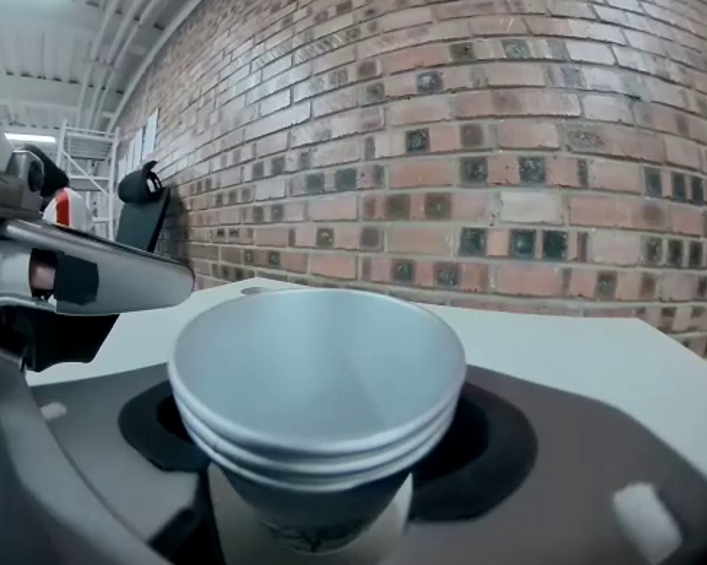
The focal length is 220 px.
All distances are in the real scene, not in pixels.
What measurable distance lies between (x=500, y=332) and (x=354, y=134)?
1.355 ft

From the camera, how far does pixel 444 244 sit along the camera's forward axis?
35.4 cm

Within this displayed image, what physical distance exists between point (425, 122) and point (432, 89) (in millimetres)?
68

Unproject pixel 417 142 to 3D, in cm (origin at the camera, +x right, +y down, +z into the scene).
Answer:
(11.8, -23.7, 32.9)

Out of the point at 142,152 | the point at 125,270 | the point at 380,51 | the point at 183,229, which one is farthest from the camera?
the point at 142,152

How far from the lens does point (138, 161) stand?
867 millimetres

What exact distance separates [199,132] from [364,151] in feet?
2.196

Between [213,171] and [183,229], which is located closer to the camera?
[213,171]

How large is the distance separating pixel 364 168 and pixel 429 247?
187mm

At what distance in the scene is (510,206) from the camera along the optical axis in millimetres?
298

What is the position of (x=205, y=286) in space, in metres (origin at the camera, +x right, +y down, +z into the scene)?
(-0.522, 0.026, 0.672)

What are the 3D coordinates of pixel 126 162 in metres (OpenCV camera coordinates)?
(-1.768, -0.889, 1.005)

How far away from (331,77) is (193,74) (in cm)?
79.2

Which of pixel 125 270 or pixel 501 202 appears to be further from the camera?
pixel 501 202

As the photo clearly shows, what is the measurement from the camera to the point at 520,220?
29.7cm

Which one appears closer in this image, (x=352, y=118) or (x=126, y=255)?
(x=126, y=255)

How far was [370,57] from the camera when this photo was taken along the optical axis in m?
0.308

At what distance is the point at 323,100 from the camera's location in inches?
14.59

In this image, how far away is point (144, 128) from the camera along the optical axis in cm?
79.2

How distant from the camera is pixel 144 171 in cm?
54.2

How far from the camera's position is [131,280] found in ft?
0.226

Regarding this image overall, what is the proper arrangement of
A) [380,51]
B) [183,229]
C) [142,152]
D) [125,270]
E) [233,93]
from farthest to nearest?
[142,152], [183,229], [233,93], [380,51], [125,270]

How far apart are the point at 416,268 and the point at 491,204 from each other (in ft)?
0.533
